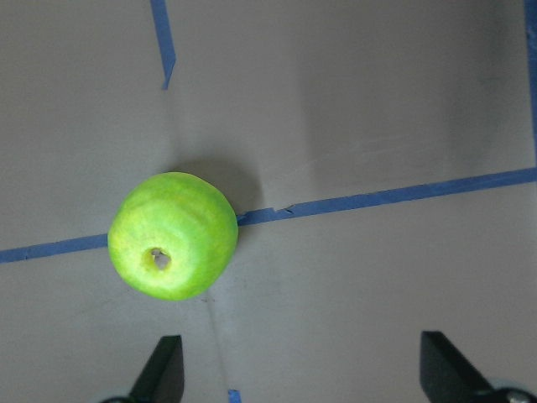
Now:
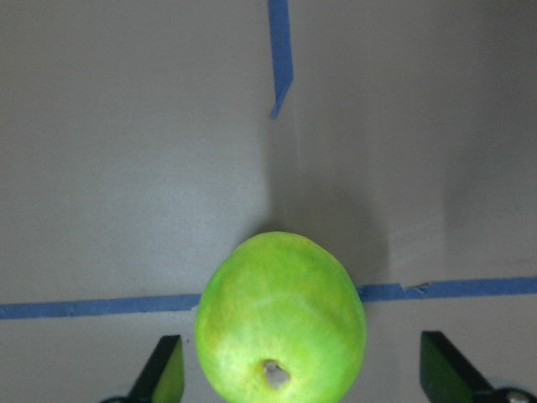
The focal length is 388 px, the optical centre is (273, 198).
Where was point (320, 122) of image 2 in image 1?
[198, 90]
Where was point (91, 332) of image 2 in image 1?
[43, 271]
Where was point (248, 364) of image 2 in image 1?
[141, 253]
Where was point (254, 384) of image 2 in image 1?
[146, 267]
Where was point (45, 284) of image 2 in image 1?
[5, 234]
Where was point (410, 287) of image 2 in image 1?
[280, 210]
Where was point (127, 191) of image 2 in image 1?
[62, 155]
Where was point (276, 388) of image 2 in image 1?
[162, 268]
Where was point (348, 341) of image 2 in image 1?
[210, 232]
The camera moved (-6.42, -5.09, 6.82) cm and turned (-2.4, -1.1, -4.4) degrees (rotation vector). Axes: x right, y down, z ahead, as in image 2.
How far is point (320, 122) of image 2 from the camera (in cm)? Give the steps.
In image 1: (198, 90)
Lens distortion: small
Without the rotation = (198, 90) rotated by (2.4, 1.1, 4.4) degrees = (214, 67)
Disparity in x = 214 - 320 = -106 px
Pixels from centre = 214 - 273 = -59 px
Depth = (focal length * move right - pixels from centre * move ahead) / disparity = (388 * (-6.42) - (-59) * 6.82) / (-106) = (-2490.96 - (-402.38)) / (-106) = -2088.58 / (-106) = 19.7 cm
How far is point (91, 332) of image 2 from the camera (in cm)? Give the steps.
In image 1: (43, 271)
Lens distortion: small
Without the rotation = (43, 271) rotated by (2.4, 1.1, 4.4) degrees = (50, 236)
Disparity in y = 236 - 332 = -96 px
Pixels from centre = 236 - 198 = 38 px
Depth = (focal length * move down - pixels from centre * move ahead) / disparity = (388 * (-5.09) - 38 * 6.82) / (-96) = (-1974.92 - 259.16) / (-96) = -2234.08 / (-96) = 23.3 cm
